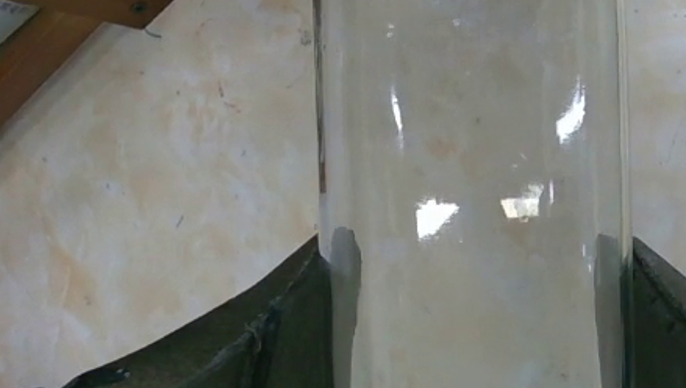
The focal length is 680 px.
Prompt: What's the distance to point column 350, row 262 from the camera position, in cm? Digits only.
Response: 13.4

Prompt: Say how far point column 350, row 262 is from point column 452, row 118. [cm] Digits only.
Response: 3.4

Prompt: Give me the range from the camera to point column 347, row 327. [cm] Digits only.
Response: 13.3

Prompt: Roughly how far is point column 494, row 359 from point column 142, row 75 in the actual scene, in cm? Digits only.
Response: 30.8

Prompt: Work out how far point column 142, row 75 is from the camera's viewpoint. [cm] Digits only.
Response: 38.9

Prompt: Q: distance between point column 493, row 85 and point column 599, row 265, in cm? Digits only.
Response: 4.1

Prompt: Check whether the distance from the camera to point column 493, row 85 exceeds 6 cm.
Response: yes

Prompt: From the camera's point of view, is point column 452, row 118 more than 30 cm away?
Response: no

